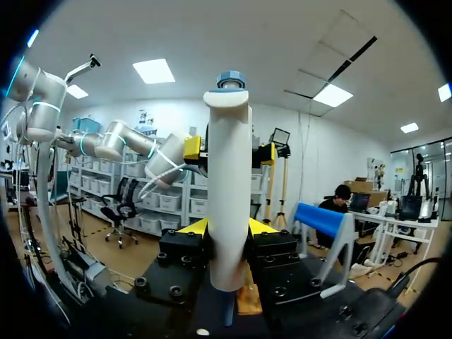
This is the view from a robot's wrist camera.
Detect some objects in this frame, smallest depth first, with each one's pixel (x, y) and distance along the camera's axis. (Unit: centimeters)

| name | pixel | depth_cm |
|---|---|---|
| black office chair | [126, 209] | 163.5 |
| white storage bin | [150, 222] | 191.2 |
| white storage bin | [169, 200] | 195.4 |
| white storage bin | [104, 185] | 196.7 |
| white storage bin | [135, 170] | 198.5 |
| white storage bin | [152, 200] | 198.6 |
| white storage bin | [106, 166] | 200.9 |
| white storage bin | [167, 222] | 201.8 |
| white storage bin | [198, 204] | 202.5 |
| white storage bin | [200, 180] | 207.7 |
| white storage bin | [256, 179] | 209.1 |

